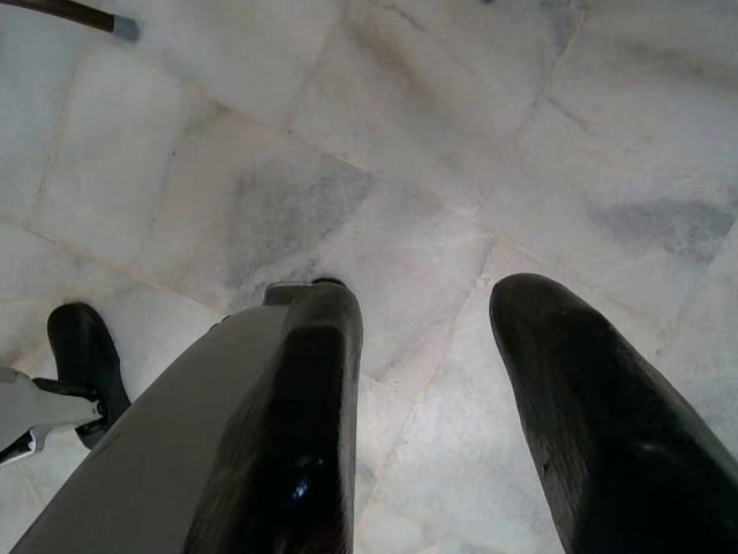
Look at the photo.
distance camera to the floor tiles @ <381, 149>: 620 mm.
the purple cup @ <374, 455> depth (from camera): No purple cup in this image.
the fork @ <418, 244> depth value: Not found.
